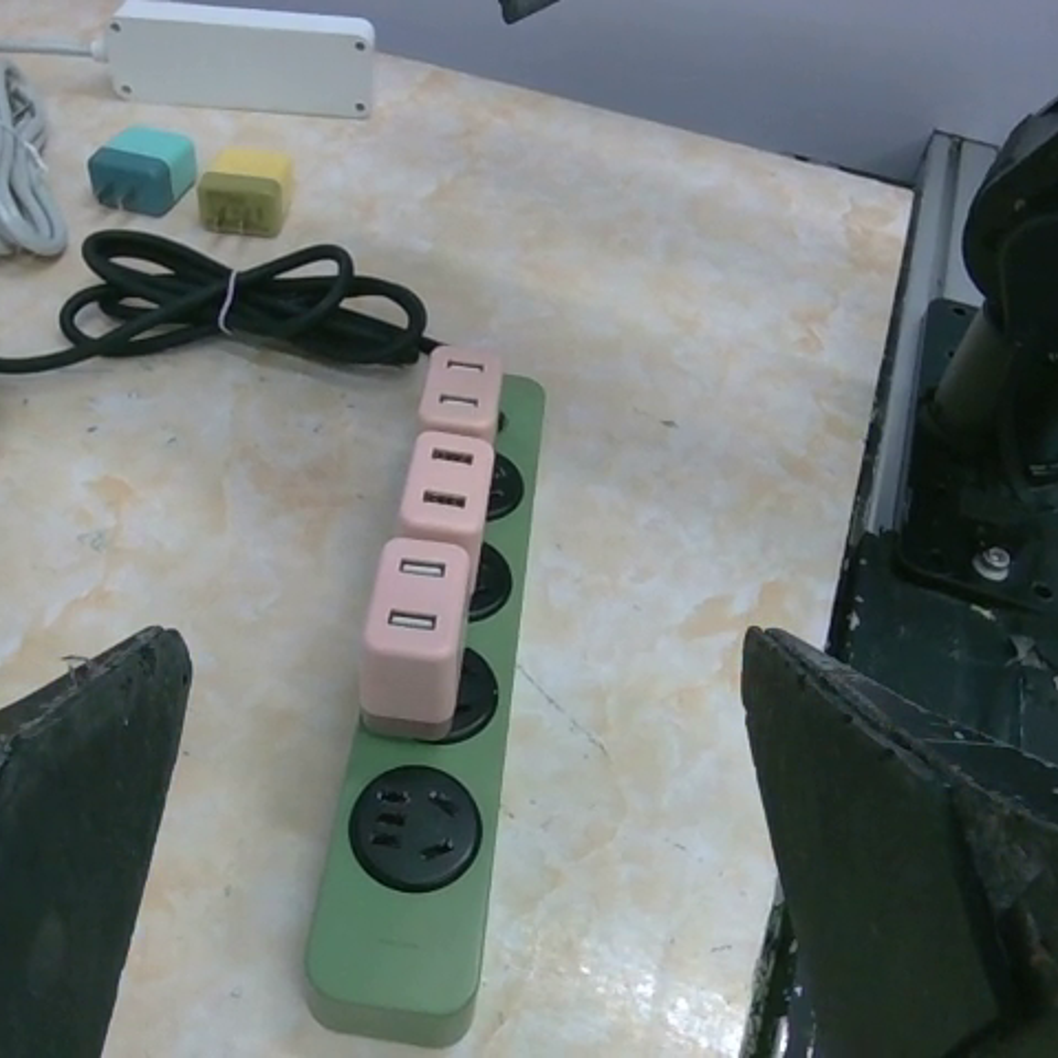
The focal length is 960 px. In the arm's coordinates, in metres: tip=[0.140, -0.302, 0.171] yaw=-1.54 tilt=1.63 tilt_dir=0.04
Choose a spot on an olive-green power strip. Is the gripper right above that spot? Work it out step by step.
Olive-green power strip: pixel (395, 942)
Spot straight below the gripper: (437, 952)
Offset right in the picture ≈ -0.011 m
Offset up in the picture ≈ 0.002 m
Picture right, in the arm's axes = (cos(yaw), sin(yaw)) = (cos(-1.54), sin(-1.54)) = (0.031, -1.000)
Picture up, in the arm's axes = (-sin(yaw), cos(yaw)) = (1.000, 0.031)
Move = offset right × picture right + offset up × picture up = -0.011 × (0.031, -1.000) + 0.002 × (1.000, 0.031) = (0.002, 0.011) m
Goal = tip + move = (0.140, -0.302) + (0.002, 0.011) = (0.142, -0.291) m
Length of the move = √(0.002² + 0.011²) = 0.011 m
Lined up (within 0.02 m)? 0.011 < 0.02, so yes
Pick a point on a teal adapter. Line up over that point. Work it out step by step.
Teal adapter: pixel (144, 170)
Spot straight below the gripper: (437, 952)
Offset right in the picture ≈ -0.160 m
Offset up in the picture ≈ 0.382 m
Picture right, in the arm's axes = (cos(yaw), sin(yaw)) = (cos(-1.54), sin(-1.54)) = (0.031, -1.000)
Picture up, in the arm's axes = (-sin(yaw), cos(yaw)) = (1.000, 0.031)
Move = offset right × picture right + offset up × picture up = -0.160 × (0.031, -1.000) + 0.382 × (1.000, 0.031) = (0.377, 0.172) m
Goal = tip + move = (0.140, -0.302) + (0.377, 0.172) = (0.517, -0.130) m
Length of the move = √(0.377² + 0.172²) = 0.414 m
Lined up already (within 0.02 m)? 0.414 ≥ 0.02, so no
